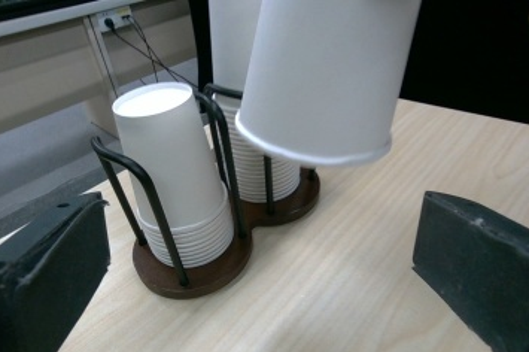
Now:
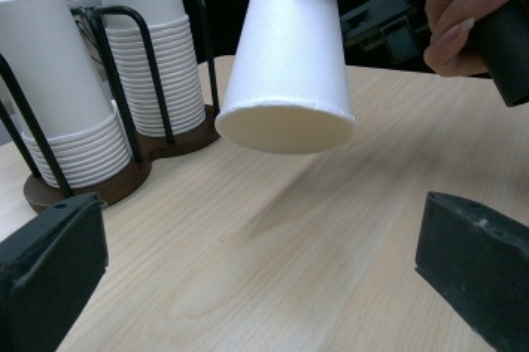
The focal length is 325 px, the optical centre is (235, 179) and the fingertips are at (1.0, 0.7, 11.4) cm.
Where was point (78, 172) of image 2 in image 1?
[192, 255]
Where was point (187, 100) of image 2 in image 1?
[288, 165]
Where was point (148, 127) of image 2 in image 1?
[251, 194]
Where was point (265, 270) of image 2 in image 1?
out of view
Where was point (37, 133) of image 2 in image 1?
[164, 226]
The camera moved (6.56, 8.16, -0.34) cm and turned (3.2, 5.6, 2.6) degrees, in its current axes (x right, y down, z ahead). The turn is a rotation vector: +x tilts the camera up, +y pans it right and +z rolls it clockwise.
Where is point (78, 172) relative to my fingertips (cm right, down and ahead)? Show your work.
Same point in image 1: (192, 255)
Lens distortion: small
With the camera's turn undone = (192, 255) rotated by (-3.2, -5.6, -2.6) degrees = (162, 279)
Parallax in y = 279 − 172 = 107 px
Pixels from centre = 279 − 179 = 100 px
Depth = (focal length × move down − pixels from centre × move ahead) ÷ parallax = (325 × 8.16 − 100 × (-0.34)) ÷ 107 = (2652 − (-34)) ÷ 107 = 2686 ÷ 107 = 25.1 cm
Right of the camera = (x − centre x) × depth ÷ focal length = (78 − 235) × 25.1 ÷ 325 = -12.1 cm
Down from the camera = (y − centre y) × depth ÷ focal length = (172 − 179) × 25.1 ÷ 325 = -0.5 cm
From the fingertips = (right, down, depth) − fingertips = (-12.1, -0.5, 25.1) − (1.0, 0.7, 11.4) = (-13.1, -1.2, 13.7) cm
Is that point where the fingertips would close? no
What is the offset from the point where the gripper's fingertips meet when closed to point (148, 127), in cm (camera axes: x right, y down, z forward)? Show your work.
Same point in image 1: (251, 194)
Lens distortion: small
With the camera's turn undone = (251, 194) rotated by (-3.2, -5.6, -2.6) degrees = (220, 212)
Parallax in y = 212 − 127 = 85 px
Pixels from centre = 212 − 179 = 33 px
Depth = (focal length × move down − pixels from centre × move ahead) ÷ parallax = (325 × 8.16 − 33 × (-0.34)) ÷ 85 = (2652 − (-11.22)) ÷ 85 = 2663.22 ÷ 85 = 31.3 cm
Right of the camera = (x − centre x) × depth ÷ focal length = (148 − 235) × 31.3 ÷ 325 = -8.4 cm
Down from the camera = (y − centre y) × depth ÷ focal length = (127 − 179) × 31.3 ÷ 325 = -5.0 cm
From the fingertips = (right, down, depth) − fingertips = (-8.4, -5.0, 31.3) − (1.0, 0.7, 11.4) = (-9.4, -5.7, 19.9) cm
Is that point where the fingertips would close? no
